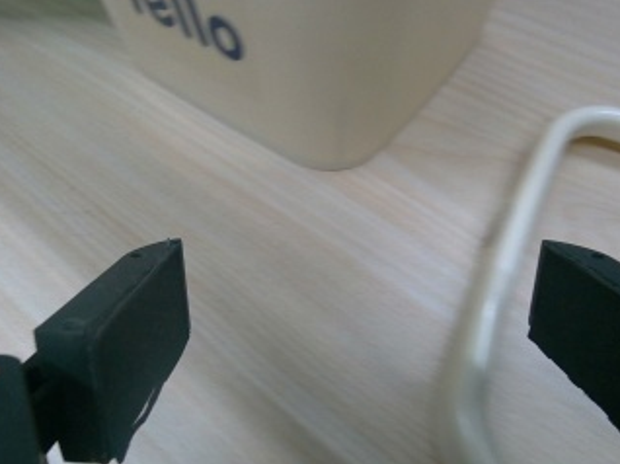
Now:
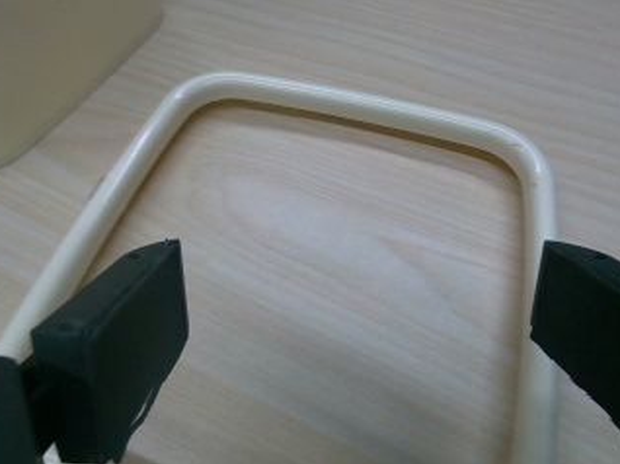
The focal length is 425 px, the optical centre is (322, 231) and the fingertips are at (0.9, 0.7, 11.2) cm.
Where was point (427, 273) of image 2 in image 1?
out of view
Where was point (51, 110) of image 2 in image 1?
[406, 115]
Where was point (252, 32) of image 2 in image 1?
[584, 63]
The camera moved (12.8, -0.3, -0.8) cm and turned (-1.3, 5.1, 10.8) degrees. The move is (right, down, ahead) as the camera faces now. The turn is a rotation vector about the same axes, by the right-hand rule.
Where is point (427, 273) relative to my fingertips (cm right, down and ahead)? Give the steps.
Match in image 1: out of view, so can't triangulate
Estimated depth: about 15.2 cm
Right of the camera = (x - centre x) * depth / focal length = (427 - 322) * 15.2 / 425 = 3.8 cm
Down from the camera = (y - centre y) * depth / focal length = (273 - 231) * 15.2 / 425 = 1.5 cm
Offset = (right, down, depth) - fingertips = (3.8, 1.5, 15.2) - (0.9, 0.7, 11.2) = (2.9, 0.8, 4.0) cm
Between the fingers? no
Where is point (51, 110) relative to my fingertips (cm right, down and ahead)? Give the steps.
Match in image 1: (406, 115)
Lens distortion: small
With the camera's turn undone = (406, 115) rotated by (1.3, -5.1, -10.8) degrees = (344, 96)
Disparity in x = 344 - 51 = 293 px
Pixels from centre = 344 - 322 = 22 px
Depth = (focal length * move right - pixels from centre * move ahead) / disparity = (425 * 12.8 - 22 * (-0.8)) / 293 = (5440 - (-17.6)) / 293 = 5457.6 / 293 = 18.6 cm
Right of the camera: about -12.0 cm
Down from the camera: about -5.4 cm
Offset = (right, down, depth) - fingertips = (-12.0, -5.4, 18.6) - (0.9, 0.7, 11.2) = (-12.9, -6.1, 7.4) cm
Between the fingers? no
